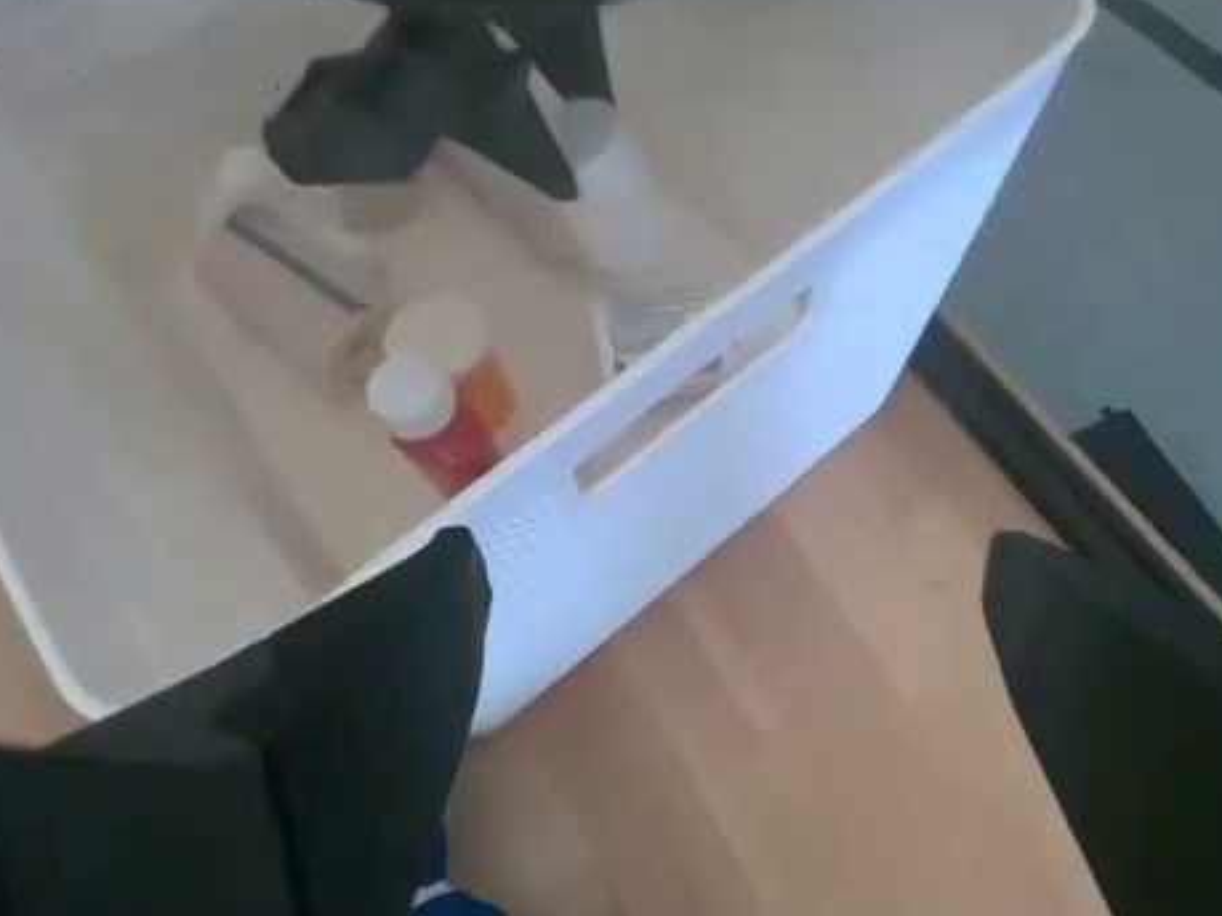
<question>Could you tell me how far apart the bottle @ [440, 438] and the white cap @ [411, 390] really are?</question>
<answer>0.023 metres</answer>
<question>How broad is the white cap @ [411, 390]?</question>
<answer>0.032 metres</answer>
